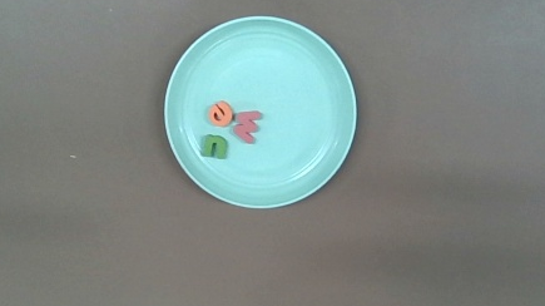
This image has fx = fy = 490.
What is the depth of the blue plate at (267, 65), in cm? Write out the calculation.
Physical size ~ 19.8 cm
Opposite edges: (193, 44), (328, 180)
Size in pixels = sqrt((328 - 193)**2 + (180 - 44)**2) = 192 px
Distance from the camera = focal length * physical size / size in pixels = 490 * 19.8 / 192 = 50.5 cm
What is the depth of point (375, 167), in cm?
54.1
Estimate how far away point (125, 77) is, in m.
0.516
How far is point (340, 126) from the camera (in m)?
0.513
